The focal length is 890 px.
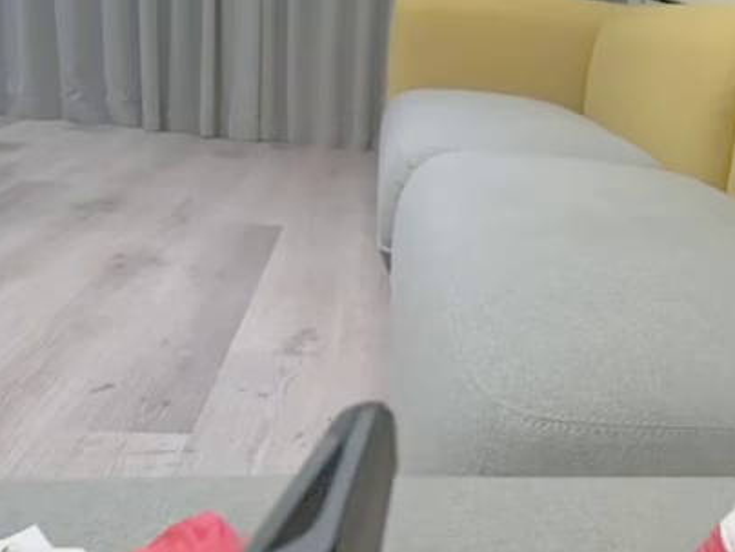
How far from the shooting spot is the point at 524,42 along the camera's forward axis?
2697 millimetres

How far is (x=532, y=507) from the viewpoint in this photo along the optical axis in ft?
1.28

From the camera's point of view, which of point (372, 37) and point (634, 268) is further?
point (372, 37)

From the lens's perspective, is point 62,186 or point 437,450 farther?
point 62,186

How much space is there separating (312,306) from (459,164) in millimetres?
484

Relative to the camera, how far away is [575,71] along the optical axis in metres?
2.69

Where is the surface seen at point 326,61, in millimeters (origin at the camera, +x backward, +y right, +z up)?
(-3572, -135, 807)

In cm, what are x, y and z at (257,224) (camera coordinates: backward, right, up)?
(-236.1, -26.2, 12.2)

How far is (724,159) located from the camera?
162.6 centimetres

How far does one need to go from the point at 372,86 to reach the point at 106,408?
2.48 meters

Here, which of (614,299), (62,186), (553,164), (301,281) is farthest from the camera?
(62,186)

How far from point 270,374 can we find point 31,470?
405mm

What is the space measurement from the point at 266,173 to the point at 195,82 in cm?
76.2

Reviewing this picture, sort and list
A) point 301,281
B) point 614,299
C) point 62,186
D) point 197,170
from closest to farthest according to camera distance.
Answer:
1. point 614,299
2. point 301,281
3. point 62,186
4. point 197,170

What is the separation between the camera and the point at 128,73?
11.828 feet

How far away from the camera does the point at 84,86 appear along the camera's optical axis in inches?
142.94

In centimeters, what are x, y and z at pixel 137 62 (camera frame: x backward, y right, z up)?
(-359.1, -81.3, 77.0)

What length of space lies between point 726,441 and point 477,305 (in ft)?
0.85

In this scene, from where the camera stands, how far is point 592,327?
0.68m

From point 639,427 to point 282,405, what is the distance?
82.4 cm

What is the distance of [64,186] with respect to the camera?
2.63 meters

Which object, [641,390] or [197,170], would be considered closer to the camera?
[641,390]

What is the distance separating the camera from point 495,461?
23.29 inches
